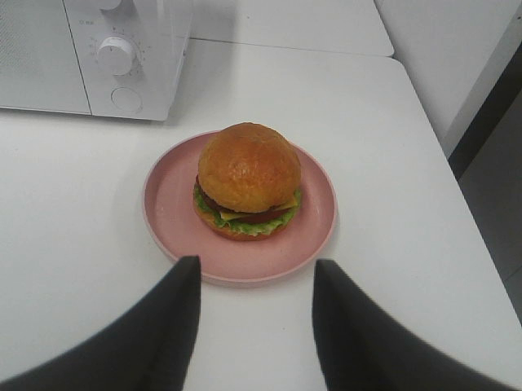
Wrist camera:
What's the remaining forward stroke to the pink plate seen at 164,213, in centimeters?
28.9 cm
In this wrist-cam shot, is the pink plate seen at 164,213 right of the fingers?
no
